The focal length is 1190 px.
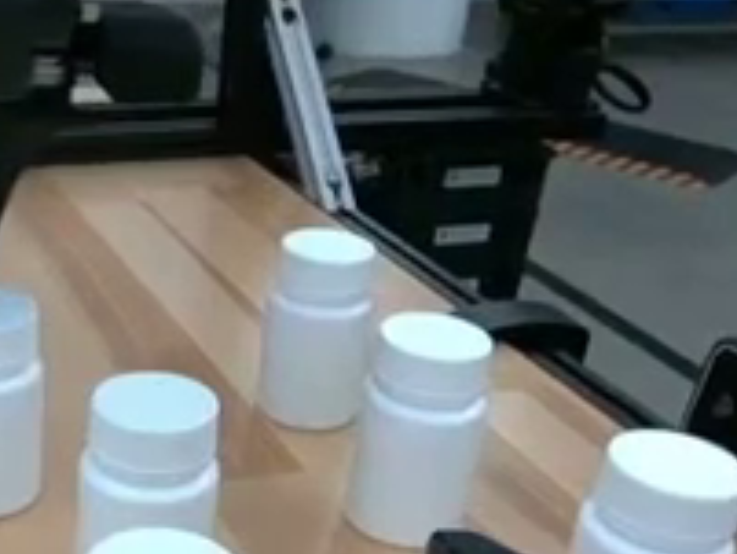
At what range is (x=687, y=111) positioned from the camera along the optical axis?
4.78m

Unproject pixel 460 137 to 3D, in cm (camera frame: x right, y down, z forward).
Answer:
(5.8, -9.6, 88.0)

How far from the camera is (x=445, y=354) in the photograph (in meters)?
0.38

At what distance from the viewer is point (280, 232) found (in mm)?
674

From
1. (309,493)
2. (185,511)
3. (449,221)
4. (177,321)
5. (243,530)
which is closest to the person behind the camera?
(185,511)

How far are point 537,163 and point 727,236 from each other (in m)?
2.71

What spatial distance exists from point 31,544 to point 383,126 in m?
0.53

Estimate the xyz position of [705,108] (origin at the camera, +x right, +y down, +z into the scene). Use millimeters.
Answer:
(1201, -611, 4859)

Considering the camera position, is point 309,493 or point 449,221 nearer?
point 309,493

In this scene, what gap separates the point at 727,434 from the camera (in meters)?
0.46

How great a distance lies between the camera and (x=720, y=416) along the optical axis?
463 millimetres

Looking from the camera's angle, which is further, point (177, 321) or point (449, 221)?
point (449, 221)

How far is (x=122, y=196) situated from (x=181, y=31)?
12.32 inches

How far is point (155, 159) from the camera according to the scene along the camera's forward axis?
2.539ft

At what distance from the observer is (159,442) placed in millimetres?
313

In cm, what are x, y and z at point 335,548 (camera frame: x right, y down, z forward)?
(-1.1, 8.9, 39.4)

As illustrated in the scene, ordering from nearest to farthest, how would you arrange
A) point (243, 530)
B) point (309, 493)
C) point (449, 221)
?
1. point (243, 530)
2. point (309, 493)
3. point (449, 221)

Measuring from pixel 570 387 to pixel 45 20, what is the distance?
0.30 meters

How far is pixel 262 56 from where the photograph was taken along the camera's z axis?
783 mm

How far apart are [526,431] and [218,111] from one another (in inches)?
15.25

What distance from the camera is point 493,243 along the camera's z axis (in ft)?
3.02

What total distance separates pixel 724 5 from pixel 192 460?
5422 mm
